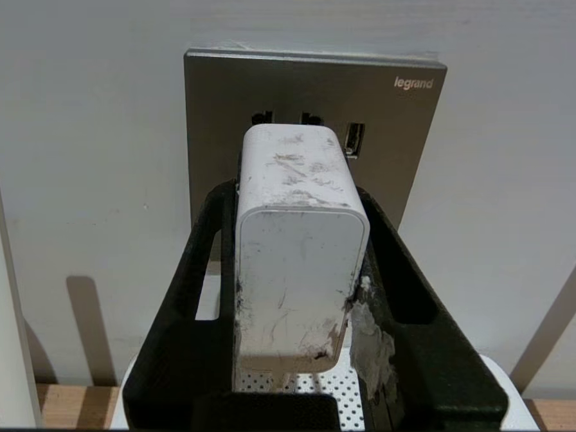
Determine whether the adapter is narrower than 2 in.
1. Yes
2. No
-> 1.
Please compute the straight-line distance between the grey wall socket and the adapter.
1. 5.7 in
2. 2.6 in
-> 2.
Along whichever side is longest, how long is the adapter?
1. 2.8 in
2. 1.9 in
3. 1.3 in
4. 0.9 in
-> 1.
what is distance of the adapter to the camera
1. 1.8 in
2. 0.8 in
3. 3.9 in
-> 3.
